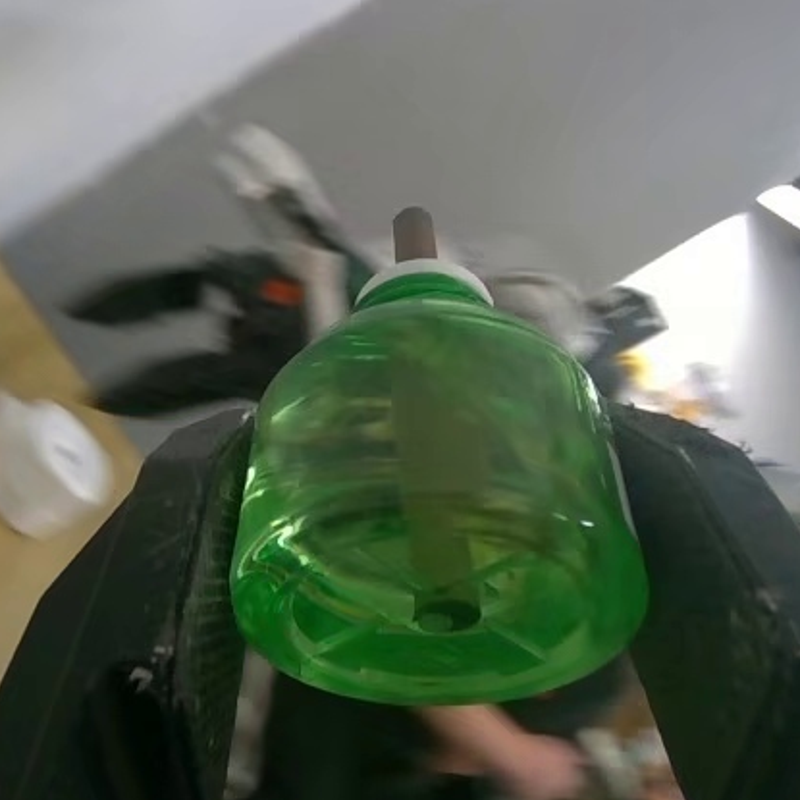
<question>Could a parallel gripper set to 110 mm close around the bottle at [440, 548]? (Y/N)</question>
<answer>Y</answer>
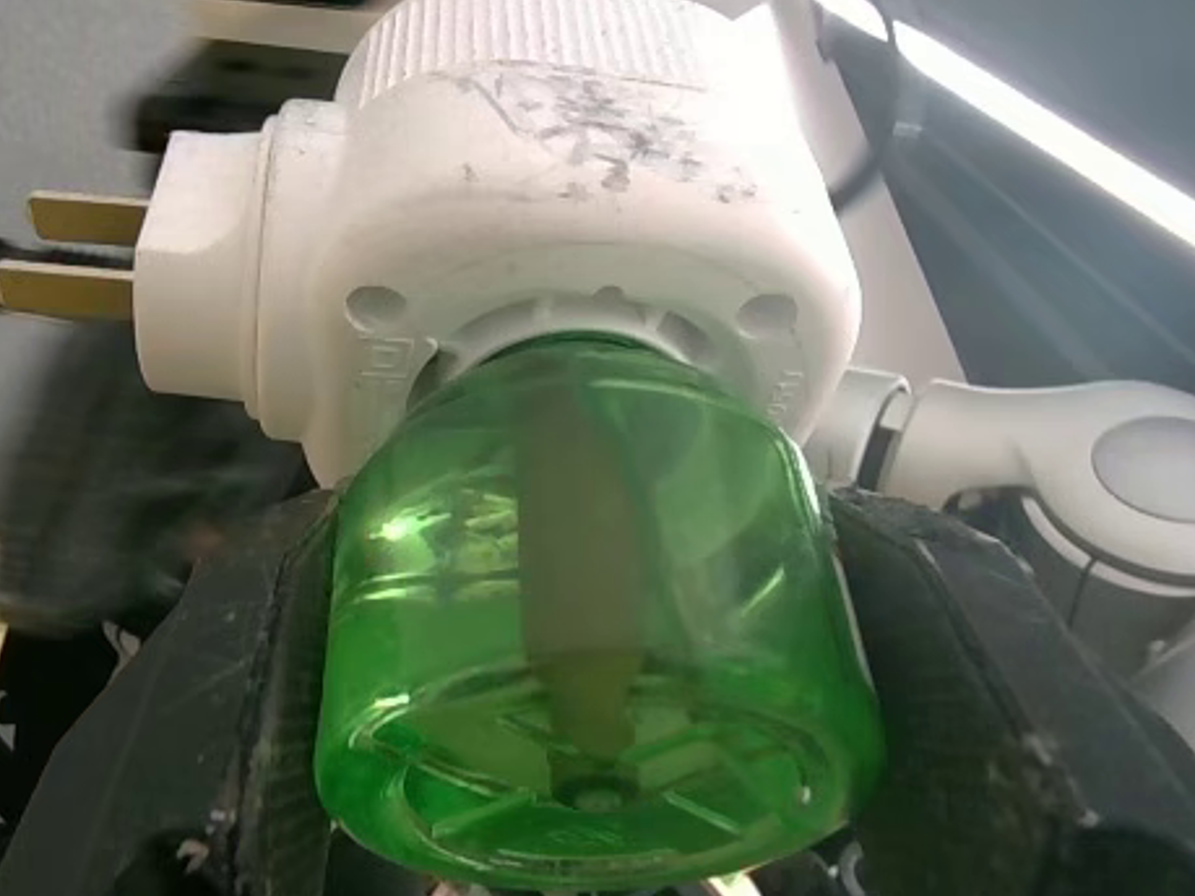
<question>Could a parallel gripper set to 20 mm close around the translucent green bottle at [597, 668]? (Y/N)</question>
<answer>N</answer>
